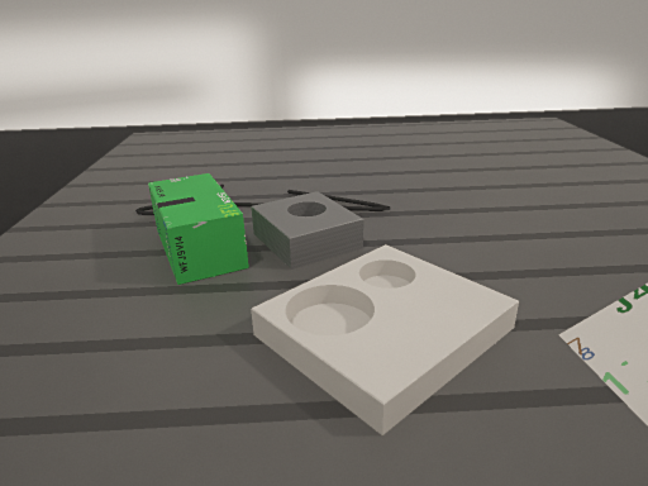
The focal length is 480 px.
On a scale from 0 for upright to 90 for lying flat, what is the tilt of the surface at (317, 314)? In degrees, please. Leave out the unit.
90
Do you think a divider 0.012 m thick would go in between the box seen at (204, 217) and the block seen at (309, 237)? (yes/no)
yes
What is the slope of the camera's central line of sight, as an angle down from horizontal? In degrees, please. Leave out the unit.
26
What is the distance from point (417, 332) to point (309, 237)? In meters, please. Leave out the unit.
0.106
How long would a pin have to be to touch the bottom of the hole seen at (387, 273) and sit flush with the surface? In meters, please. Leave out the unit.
0.010
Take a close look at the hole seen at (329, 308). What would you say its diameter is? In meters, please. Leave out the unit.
0.043
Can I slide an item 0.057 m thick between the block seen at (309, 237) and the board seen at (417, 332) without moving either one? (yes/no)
no
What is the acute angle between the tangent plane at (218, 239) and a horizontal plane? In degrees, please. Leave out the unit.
90
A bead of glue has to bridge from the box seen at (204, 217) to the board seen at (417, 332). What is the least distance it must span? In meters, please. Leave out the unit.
0.058
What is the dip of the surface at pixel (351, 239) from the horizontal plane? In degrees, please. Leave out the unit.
90
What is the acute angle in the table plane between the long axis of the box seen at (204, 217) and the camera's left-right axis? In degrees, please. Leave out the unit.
65
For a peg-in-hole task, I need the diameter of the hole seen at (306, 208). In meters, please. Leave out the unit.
0.027
